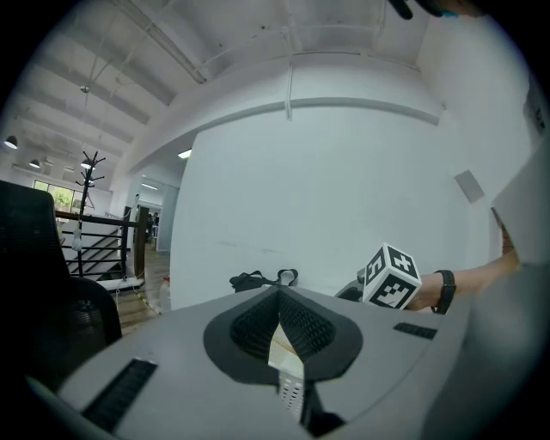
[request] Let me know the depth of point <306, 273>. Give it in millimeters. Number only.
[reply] 676
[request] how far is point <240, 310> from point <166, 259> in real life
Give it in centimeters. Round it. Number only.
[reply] 438
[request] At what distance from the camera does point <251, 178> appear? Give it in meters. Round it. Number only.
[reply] 0.84
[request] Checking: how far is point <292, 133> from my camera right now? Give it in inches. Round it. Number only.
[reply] 31
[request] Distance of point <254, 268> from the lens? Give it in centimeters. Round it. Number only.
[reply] 76
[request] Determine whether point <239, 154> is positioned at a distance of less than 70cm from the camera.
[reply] no
